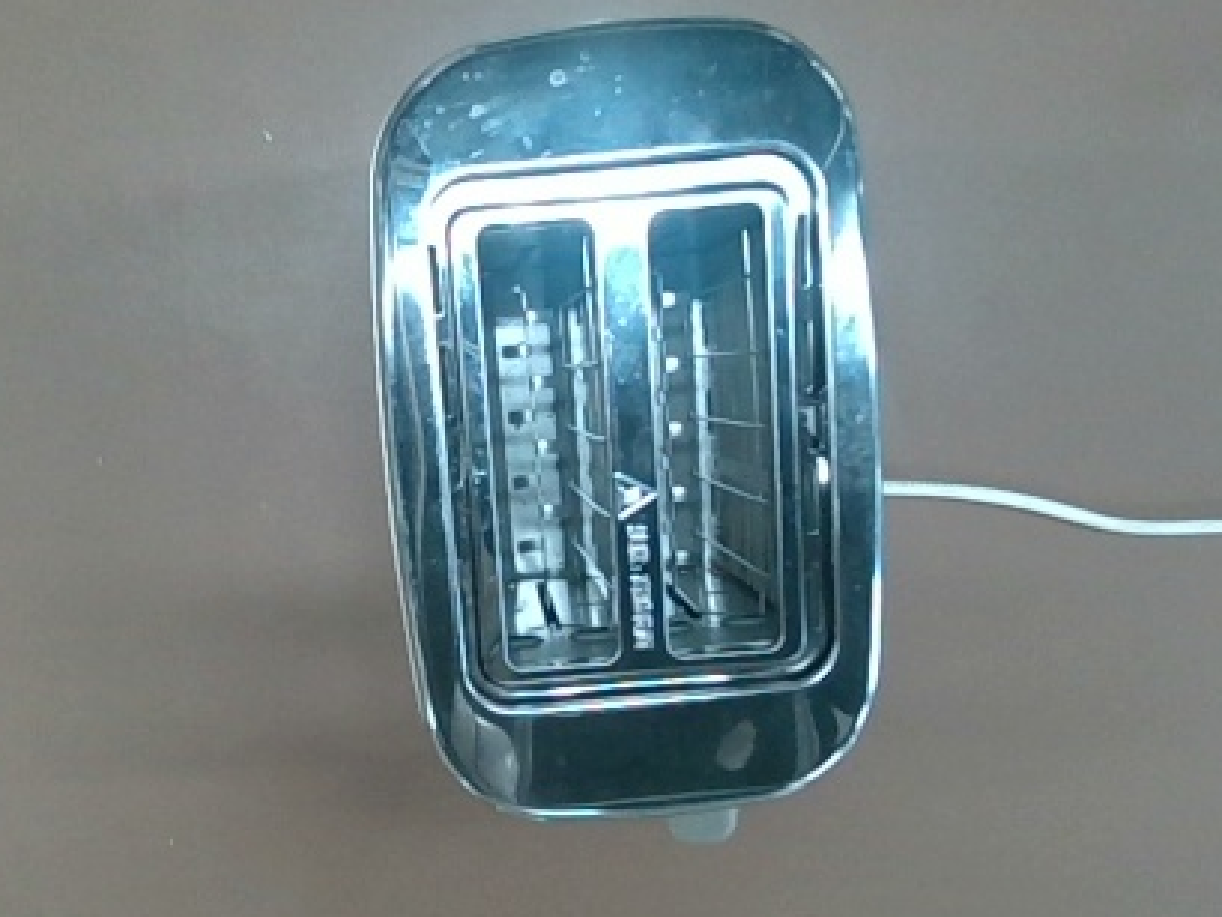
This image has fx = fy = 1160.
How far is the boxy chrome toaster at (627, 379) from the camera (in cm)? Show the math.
True size ~ 24.7 cm
Endpoints: (602, 28), (659, 814)
Size in the image = sqrt((659 - 602)**2 + (814 - 28)**2) = 788 px
Depth = focal length * true size / size in the image = 1160 * 24.7 / 788 = 36.4 cm
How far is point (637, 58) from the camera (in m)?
0.34
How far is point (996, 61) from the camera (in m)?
0.52
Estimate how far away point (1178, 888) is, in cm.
57.1
